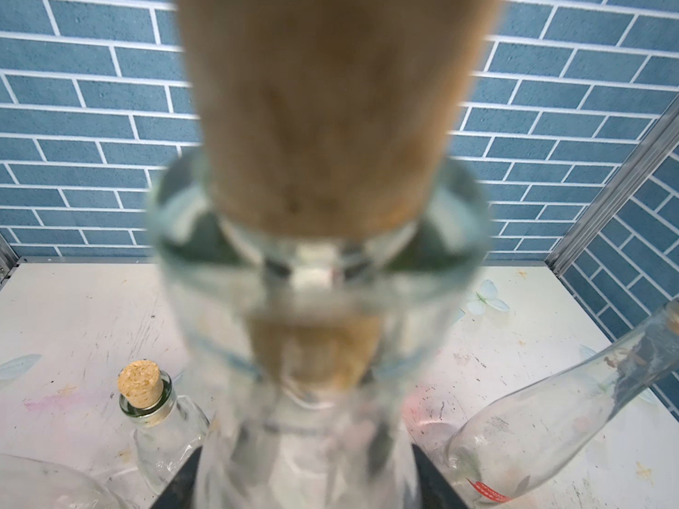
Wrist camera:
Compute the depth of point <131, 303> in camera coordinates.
0.496 m, roughly.
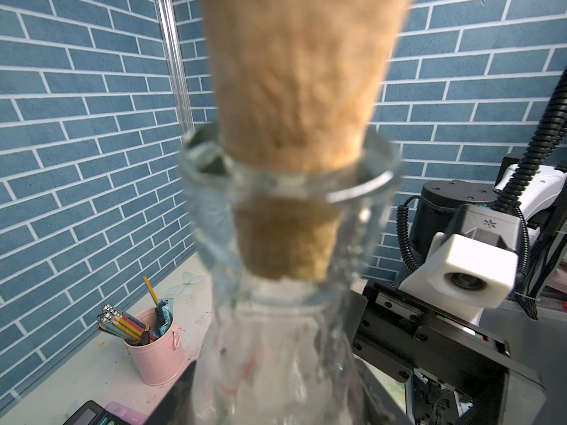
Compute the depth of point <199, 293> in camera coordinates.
0.703 m, roughly.
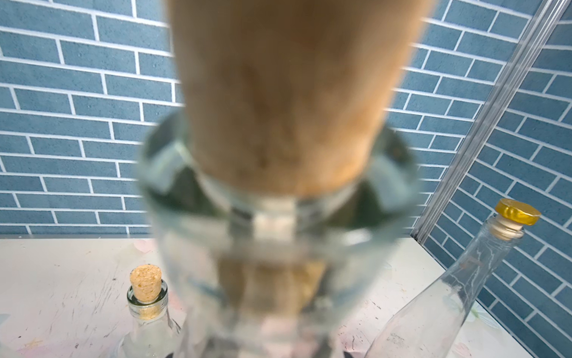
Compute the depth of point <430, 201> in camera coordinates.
0.805 m, roughly.
